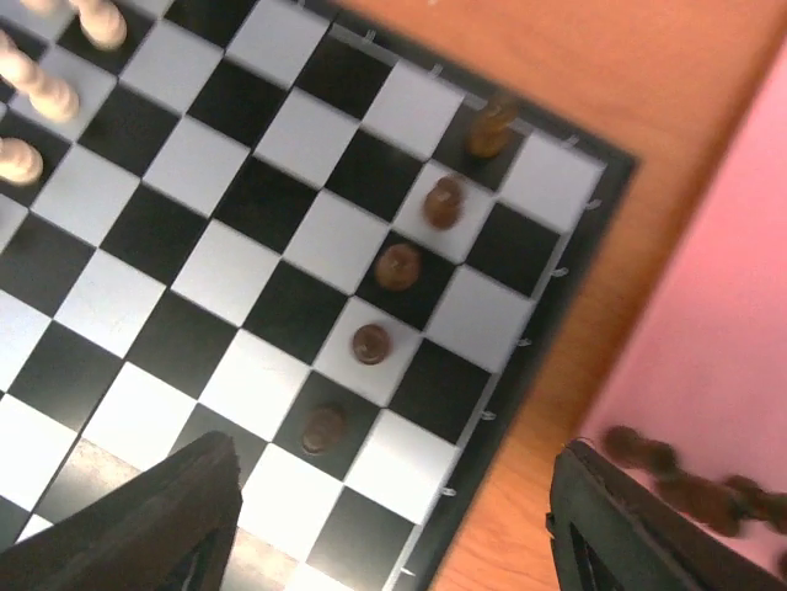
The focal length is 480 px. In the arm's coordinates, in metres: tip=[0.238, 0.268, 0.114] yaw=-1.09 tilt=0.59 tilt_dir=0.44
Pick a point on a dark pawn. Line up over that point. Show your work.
Dark pawn: pixel (370, 339)
Going straight down, the gripper lands at: (394, 417)
Offset right in the picture ≈ -0.008 m
Offset up in the picture ≈ 0.028 m
Picture right, in the arm's axes = (cos(yaw), sin(yaw)) = (cos(-1.09), sin(-1.09)) = (0.462, -0.887)
Picture up, in the arm's axes = (-sin(yaw), cos(yaw)) = (0.887, 0.462)
Move = offset right × picture right + offset up × picture up = -0.008 × (0.462, -0.887) + 0.028 × (0.887, 0.462) = (0.021, 0.020) m
Goal = tip + move = (0.238, 0.268) + (0.021, 0.020) = (0.259, 0.288) m
Distance to move = √(0.021² + 0.020²) = 0.029 m
Lined up already (within 0.02 m)? 0.029 ≥ 0.02, so no
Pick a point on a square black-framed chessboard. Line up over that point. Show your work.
Square black-framed chessboard: pixel (209, 218)
Going straight down, the gripper lands at: (394, 417)
Offset right in the picture ≈ -0.073 m
Offset up in the picture ≈ 0.076 m
Picture right, in the arm's axes = (cos(yaw), sin(yaw)) = (cos(-1.09), sin(-1.09)) = (0.462, -0.887)
Picture up, in the arm's axes = (-sin(yaw), cos(yaw)) = (0.887, 0.462)
Move = offset right × picture right + offset up × picture up = -0.073 × (0.462, -0.887) + 0.076 × (0.887, 0.462) = (0.034, 0.100) m
Goal = tip + move = (0.238, 0.268) + (0.034, 0.100) = (0.272, 0.368) m
Distance to move = √(0.034² + 0.100²) = 0.106 m
Lined up already (within 0.02 m)? 0.106 ≥ 0.02, so no
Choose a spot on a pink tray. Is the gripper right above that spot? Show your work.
Pink tray: pixel (697, 381)
Going straight down, the gripper lands at: (394, 417)
Offset right in the picture ≈ 0.129 m
Offset up in the picture ≈ 0.013 m
Picture right, in the arm's axes = (cos(yaw), sin(yaw)) = (cos(-1.09), sin(-1.09)) = (0.462, -0.887)
Picture up, in the arm's axes = (-sin(yaw), cos(yaw)) = (0.887, 0.462)
Move = offset right × picture right + offset up × picture up = 0.129 × (0.462, -0.887) + 0.013 × (0.887, 0.462) = (0.071, -0.108) m
Goal = tip + move = (0.238, 0.268) + (0.071, -0.108) = (0.309, 0.160) m
Distance to move = √(0.071² + (-0.108)²) = 0.129 m
Lined up (within 0.02 m)? 0.129 ≥ 0.02, so no
